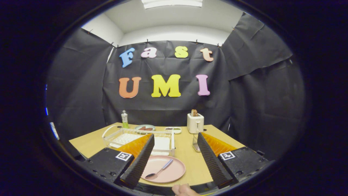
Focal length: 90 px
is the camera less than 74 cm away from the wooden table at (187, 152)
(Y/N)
Y
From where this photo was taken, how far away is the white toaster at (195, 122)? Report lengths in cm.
The white toaster at (195, 122) lies at roughly 67.3 cm from the camera.
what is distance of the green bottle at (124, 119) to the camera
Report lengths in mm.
Seen from the camera, the green bottle at (124, 119) lies at a depth of 700 mm.
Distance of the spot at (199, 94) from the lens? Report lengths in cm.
From where the picture was taken, the spot at (199, 94) is about 103.6 cm away.
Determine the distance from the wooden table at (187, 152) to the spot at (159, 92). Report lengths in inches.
The Euclidean distance from the wooden table at (187, 152) to the spot at (159, 92) measures 31.4 in.
